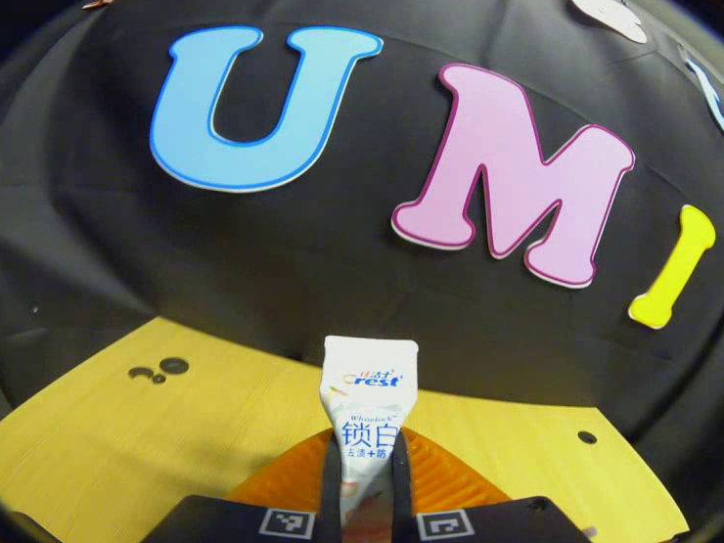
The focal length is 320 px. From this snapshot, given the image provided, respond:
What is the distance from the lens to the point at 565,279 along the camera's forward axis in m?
0.42

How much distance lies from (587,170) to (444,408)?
20.42 inches

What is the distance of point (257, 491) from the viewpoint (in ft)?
0.24

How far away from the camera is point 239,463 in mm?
297

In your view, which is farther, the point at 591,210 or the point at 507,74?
the point at 591,210

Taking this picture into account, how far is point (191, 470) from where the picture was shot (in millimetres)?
258

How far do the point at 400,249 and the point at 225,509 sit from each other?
1.326 ft

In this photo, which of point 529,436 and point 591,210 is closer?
point 591,210

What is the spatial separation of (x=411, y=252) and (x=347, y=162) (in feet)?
0.54

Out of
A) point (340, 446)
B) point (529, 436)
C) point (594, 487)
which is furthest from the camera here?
point (529, 436)

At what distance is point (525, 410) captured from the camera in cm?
53.3

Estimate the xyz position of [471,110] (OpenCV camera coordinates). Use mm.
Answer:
(141, -245, 347)

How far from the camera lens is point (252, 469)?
0.29 m

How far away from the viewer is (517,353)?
1.619ft

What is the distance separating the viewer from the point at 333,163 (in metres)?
0.39

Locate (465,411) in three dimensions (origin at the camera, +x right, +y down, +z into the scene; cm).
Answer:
(19.3, 29.4, 51.0)

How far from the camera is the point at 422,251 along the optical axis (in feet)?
1.42

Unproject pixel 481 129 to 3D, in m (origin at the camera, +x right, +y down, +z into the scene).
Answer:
(0.155, -0.216, 0.355)

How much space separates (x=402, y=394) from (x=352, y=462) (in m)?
0.04

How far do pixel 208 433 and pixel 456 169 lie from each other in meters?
0.52

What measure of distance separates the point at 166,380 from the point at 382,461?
44.8 cm

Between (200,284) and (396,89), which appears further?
(200,284)

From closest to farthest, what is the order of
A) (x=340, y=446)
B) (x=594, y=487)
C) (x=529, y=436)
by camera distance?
1. (x=340, y=446)
2. (x=594, y=487)
3. (x=529, y=436)
